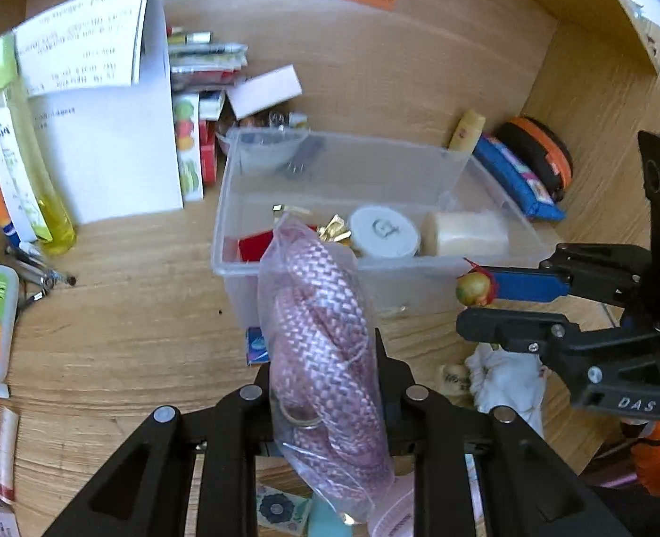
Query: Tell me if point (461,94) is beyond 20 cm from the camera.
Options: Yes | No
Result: Yes
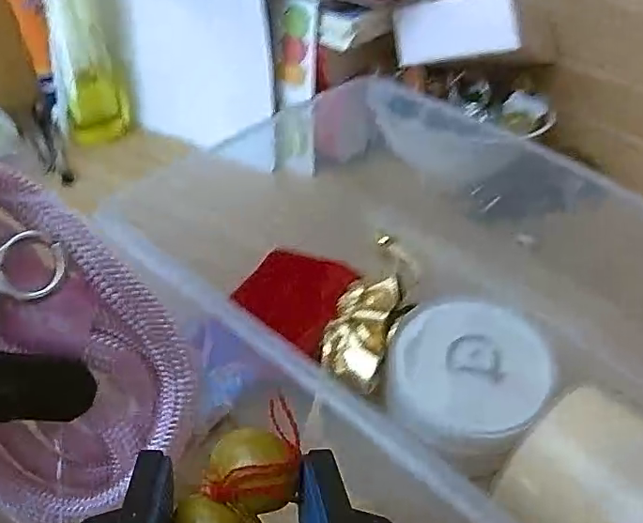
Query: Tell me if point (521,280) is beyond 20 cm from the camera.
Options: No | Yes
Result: Yes
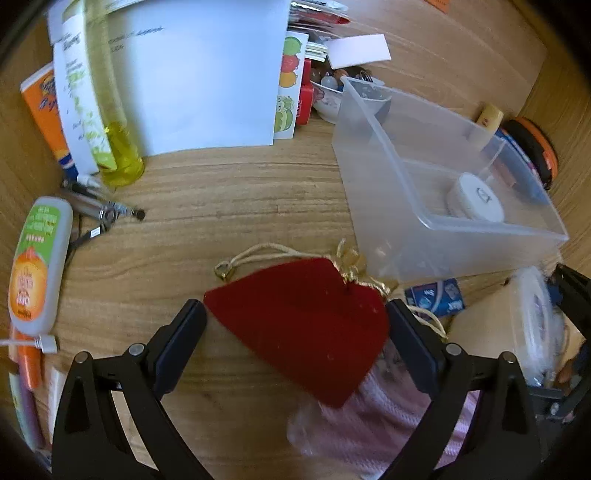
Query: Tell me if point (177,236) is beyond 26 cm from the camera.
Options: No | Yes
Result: No
